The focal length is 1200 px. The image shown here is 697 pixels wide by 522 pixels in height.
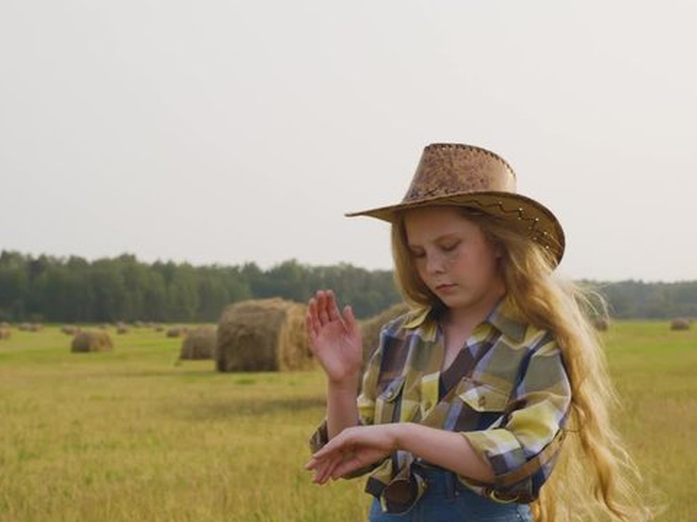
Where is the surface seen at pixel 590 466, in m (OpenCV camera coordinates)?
(0.74, 0.63, 3.65)

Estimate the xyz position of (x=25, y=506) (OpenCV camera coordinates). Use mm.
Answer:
(-2004, 1527, 7452)

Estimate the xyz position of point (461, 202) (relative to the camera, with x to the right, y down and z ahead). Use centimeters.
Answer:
(31, -16, 334)

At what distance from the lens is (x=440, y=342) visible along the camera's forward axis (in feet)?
11.3

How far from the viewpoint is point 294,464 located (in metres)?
9.05

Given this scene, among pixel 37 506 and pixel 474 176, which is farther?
pixel 37 506

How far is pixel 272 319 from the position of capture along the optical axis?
82.6 feet

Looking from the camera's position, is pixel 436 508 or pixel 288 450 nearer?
pixel 436 508

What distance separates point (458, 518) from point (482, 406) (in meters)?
0.31

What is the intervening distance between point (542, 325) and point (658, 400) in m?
12.6

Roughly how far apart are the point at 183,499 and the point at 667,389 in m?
11.6

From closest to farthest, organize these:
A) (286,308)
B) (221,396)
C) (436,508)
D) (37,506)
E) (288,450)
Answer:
(436,508)
(37,506)
(288,450)
(221,396)
(286,308)

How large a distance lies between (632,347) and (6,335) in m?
23.4

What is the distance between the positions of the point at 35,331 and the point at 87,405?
4086 cm

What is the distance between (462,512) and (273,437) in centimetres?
800

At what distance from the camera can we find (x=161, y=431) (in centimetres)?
1186

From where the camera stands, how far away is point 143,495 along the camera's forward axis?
25.8 ft

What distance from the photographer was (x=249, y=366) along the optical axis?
82.8 feet

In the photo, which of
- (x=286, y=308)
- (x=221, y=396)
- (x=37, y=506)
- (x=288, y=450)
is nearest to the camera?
(x=37, y=506)

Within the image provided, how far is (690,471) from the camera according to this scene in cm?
850

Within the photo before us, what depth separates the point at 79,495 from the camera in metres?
7.87

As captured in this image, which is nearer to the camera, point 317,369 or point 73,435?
point 73,435

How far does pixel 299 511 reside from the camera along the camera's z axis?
7.00 m
